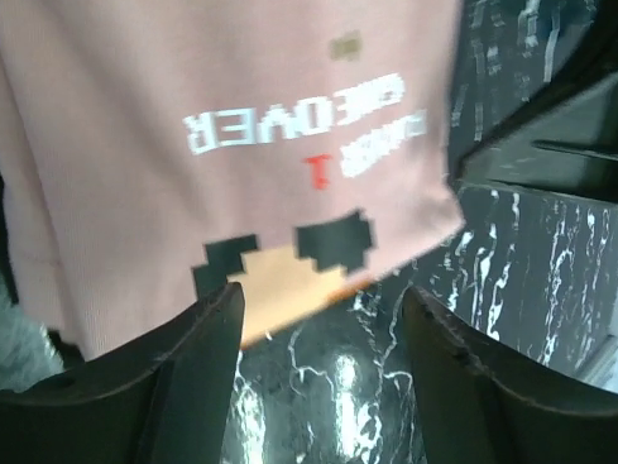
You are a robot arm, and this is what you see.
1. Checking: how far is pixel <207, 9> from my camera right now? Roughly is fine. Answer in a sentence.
In this image, the depth of pixel <207, 9> is roughly 16 cm.
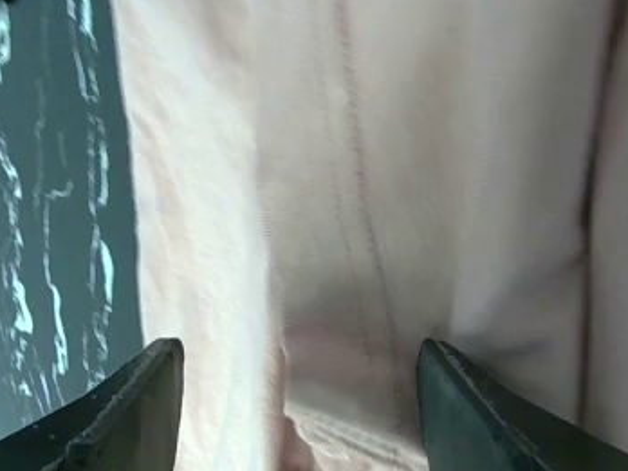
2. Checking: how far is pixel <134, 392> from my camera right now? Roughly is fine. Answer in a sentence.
In this image, the depth of pixel <134, 392> is roughly 11 cm.
